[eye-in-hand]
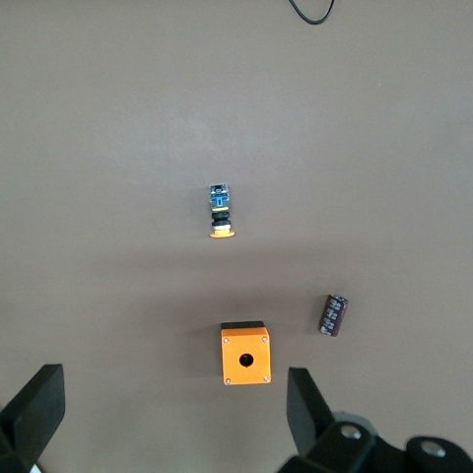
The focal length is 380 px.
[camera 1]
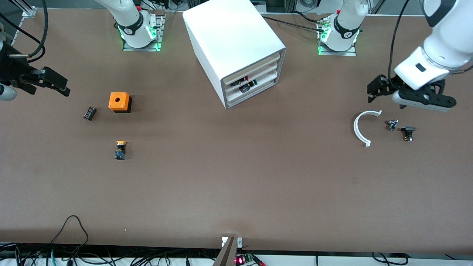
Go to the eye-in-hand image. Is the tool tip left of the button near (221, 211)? Yes.
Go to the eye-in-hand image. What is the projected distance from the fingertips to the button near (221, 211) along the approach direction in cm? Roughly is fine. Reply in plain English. Around 42 centimetres to go.
